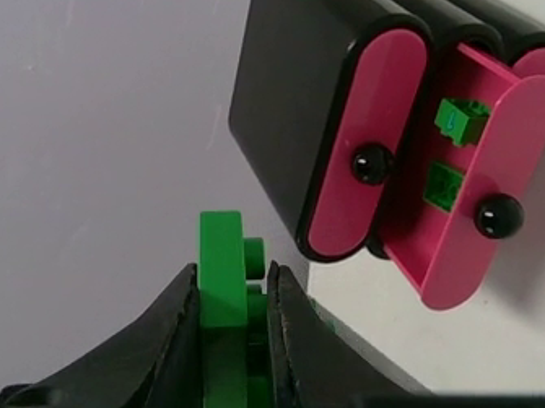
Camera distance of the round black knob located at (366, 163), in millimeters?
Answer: 432 mm
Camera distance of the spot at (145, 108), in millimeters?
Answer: 793 mm
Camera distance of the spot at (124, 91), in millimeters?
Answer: 780 mm
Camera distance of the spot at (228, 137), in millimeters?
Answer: 842 mm
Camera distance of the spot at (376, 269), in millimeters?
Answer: 720 mm
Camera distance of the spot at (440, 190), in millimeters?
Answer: 485 mm
